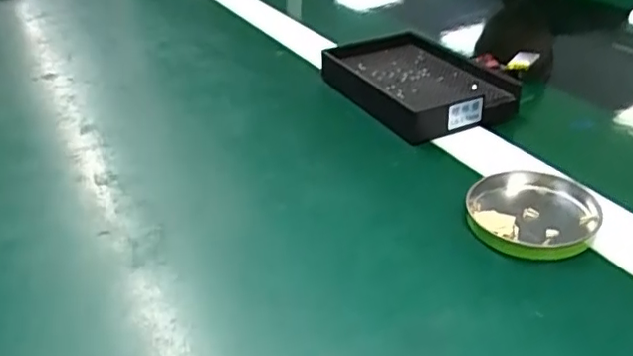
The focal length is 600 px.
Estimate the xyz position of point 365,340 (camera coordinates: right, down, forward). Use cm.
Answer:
(2.1, 7.1, 26.1)

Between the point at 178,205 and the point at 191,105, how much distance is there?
0.467 ft

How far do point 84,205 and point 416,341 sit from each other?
0.214 m

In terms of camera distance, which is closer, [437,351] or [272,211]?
[437,351]

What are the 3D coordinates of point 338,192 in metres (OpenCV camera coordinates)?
(0.013, 0.009, 0.358)

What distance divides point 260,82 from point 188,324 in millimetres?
268

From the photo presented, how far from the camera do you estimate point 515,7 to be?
1323 mm

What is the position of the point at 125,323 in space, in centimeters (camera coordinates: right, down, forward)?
(-8.7, 6.7, 27.6)

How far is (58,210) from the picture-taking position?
0.354 meters

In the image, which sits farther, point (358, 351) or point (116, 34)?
point (116, 34)

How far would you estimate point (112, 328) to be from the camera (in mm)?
274

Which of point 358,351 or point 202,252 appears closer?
point 358,351

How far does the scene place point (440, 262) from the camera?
12.00 inches

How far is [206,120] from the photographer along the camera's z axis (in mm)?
458

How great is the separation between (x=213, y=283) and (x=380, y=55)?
10.91 inches

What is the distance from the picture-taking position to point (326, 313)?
10.87 inches

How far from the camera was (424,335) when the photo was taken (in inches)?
10.19

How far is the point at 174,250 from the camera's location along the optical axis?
1.048ft

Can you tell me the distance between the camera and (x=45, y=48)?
621 millimetres

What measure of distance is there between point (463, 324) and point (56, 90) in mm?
405

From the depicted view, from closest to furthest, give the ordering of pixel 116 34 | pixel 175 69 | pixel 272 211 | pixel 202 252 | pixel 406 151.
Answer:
pixel 202 252 < pixel 272 211 < pixel 406 151 < pixel 175 69 < pixel 116 34

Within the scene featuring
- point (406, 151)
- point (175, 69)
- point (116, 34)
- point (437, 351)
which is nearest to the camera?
point (437, 351)

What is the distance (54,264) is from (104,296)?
4.4 cm
